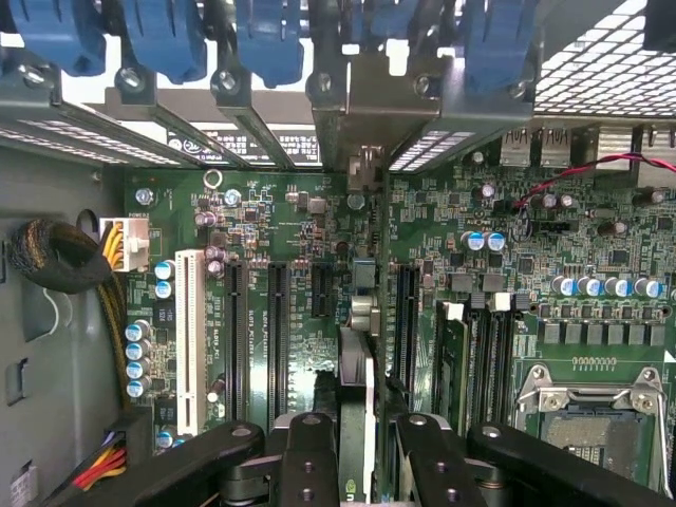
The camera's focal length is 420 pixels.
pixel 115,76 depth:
9 cm
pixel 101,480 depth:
17 cm
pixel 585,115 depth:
16 cm
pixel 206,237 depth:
20 cm
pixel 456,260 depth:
20 cm
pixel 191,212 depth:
20 cm
